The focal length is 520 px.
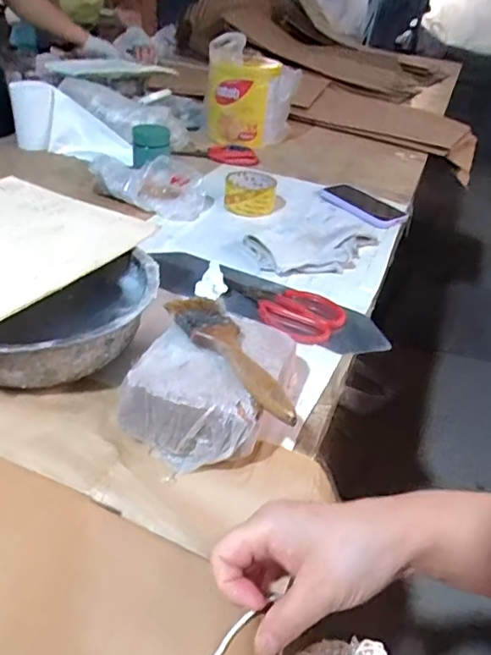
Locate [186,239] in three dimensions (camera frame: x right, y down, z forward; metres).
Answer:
(-0.088, -0.133, 0.787)

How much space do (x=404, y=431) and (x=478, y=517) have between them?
1.268m

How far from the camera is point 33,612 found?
0.286 m

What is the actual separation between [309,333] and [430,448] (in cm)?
106.3

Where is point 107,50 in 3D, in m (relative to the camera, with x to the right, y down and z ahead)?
(-0.424, -0.854, 1.617)

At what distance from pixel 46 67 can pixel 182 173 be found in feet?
2.235

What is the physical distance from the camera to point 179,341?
1.522 feet

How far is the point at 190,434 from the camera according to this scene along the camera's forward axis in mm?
405

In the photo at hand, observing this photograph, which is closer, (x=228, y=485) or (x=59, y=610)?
(x=59, y=610)

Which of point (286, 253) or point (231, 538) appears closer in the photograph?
point (231, 538)

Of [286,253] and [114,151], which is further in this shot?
[114,151]

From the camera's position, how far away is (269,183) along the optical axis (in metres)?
0.911

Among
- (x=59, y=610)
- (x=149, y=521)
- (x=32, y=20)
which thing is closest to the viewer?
(x=59, y=610)

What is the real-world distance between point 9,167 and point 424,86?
1.911 m

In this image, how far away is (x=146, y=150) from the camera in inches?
36.20

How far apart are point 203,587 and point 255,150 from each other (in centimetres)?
104.4

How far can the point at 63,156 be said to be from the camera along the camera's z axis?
3.387 feet

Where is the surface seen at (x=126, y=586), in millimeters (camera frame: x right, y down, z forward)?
(-67, 147, 296)

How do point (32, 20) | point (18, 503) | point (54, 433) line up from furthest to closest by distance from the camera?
1. point (32, 20)
2. point (54, 433)
3. point (18, 503)

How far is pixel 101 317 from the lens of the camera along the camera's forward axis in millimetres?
505

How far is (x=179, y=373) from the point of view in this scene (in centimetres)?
43.0

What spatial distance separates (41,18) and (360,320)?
1.617 meters

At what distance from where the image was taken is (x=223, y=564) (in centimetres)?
30.4
